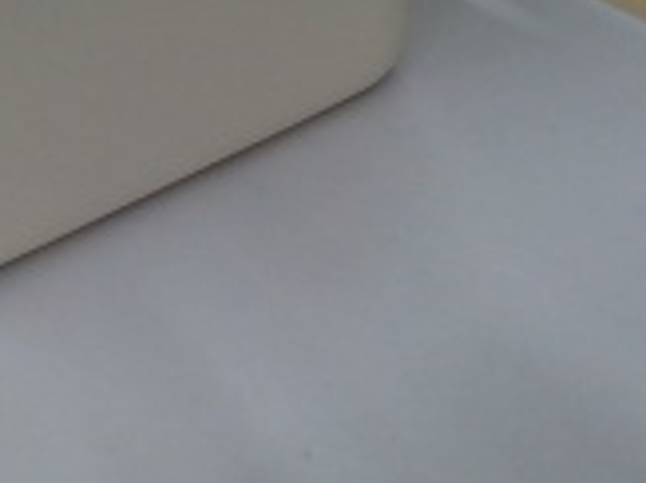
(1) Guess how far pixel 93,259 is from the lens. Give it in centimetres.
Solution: 31.3cm.
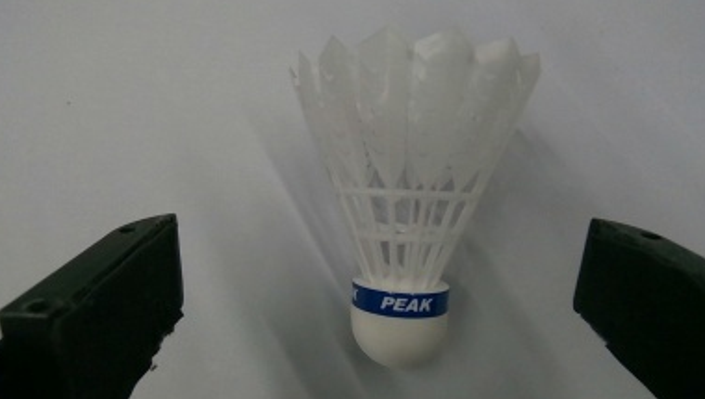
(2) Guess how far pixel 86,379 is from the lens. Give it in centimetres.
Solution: 5.6cm.
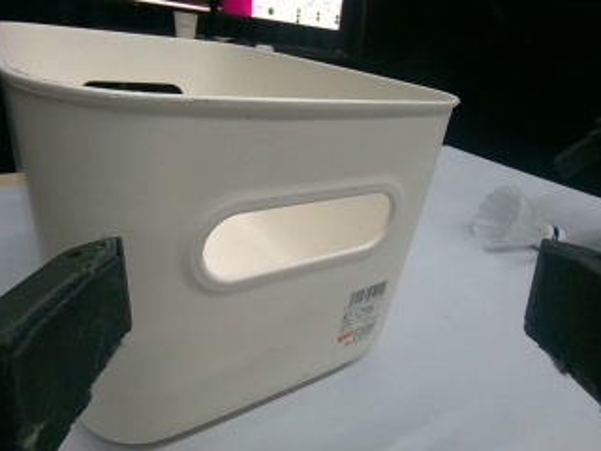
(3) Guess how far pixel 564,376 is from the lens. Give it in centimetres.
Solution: 25.3cm.
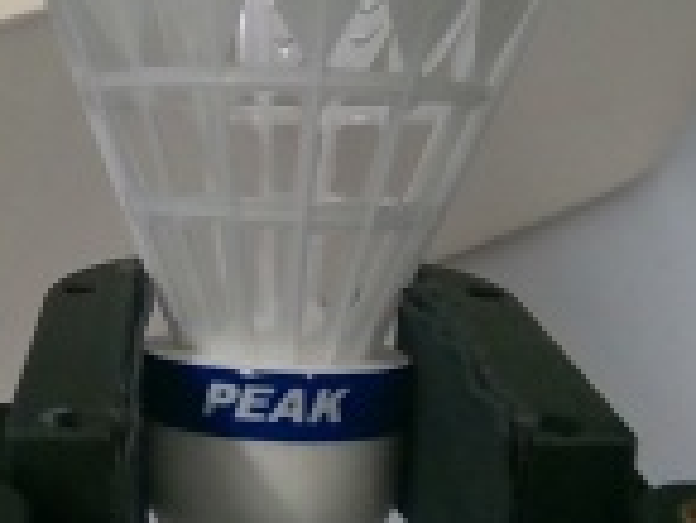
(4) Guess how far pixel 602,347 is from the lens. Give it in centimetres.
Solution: 31.2cm.
